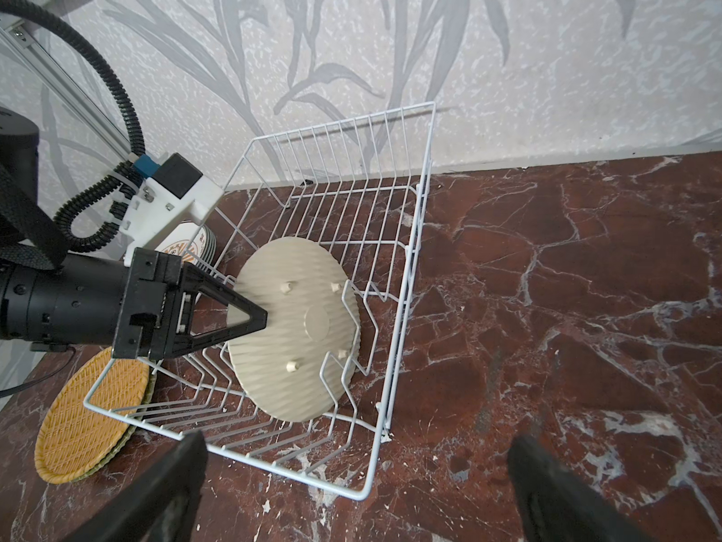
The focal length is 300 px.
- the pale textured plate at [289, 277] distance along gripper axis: 213 mm.
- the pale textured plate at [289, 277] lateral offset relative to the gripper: 68 mm left.
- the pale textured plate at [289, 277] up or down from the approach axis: Down.
